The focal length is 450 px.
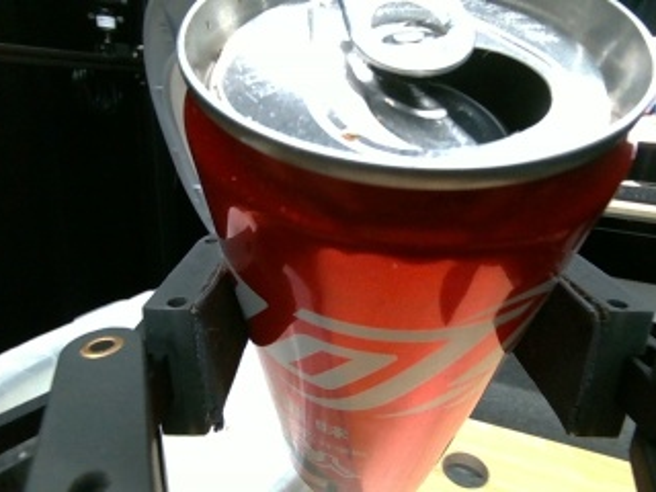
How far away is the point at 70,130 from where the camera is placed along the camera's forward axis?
1161 millimetres

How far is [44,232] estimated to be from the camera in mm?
1142

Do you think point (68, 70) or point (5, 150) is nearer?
point (5, 150)

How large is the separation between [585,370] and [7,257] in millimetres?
1276

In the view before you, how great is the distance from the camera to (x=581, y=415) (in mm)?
77

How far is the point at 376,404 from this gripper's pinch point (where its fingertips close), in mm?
41

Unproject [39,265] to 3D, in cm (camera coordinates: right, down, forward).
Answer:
(-73.0, 4.9, 114.4)

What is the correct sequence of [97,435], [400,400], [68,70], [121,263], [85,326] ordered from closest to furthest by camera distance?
[97,435]
[400,400]
[85,326]
[68,70]
[121,263]

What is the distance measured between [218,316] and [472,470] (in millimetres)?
491

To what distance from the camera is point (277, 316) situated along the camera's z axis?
0.231ft

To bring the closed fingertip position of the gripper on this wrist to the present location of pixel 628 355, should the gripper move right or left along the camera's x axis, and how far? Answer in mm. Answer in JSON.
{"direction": "right", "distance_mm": 39}

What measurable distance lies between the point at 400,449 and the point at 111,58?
134.6cm

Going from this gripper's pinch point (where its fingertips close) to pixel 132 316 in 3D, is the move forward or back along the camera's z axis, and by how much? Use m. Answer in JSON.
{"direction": "forward", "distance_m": 0.191}

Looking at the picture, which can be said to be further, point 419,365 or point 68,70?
point 68,70

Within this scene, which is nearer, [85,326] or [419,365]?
[419,365]

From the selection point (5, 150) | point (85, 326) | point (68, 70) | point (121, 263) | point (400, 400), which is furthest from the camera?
point (121, 263)

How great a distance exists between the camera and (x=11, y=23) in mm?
983

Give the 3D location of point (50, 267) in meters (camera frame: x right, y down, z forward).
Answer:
(-0.722, 0.056, 1.172)

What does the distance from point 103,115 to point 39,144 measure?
20.4 centimetres

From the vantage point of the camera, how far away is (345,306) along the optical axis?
0.061 m

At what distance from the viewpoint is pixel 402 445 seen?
87 millimetres

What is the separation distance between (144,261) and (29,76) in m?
0.623

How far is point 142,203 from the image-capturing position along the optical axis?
4.677 ft

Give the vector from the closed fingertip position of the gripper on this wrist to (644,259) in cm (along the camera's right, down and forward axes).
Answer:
(115.2, 4.3, 148.4)

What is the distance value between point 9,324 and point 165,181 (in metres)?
0.582

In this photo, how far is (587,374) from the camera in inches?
2.96

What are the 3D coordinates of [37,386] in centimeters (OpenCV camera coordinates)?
(-16.8, 8.2, 26.1)
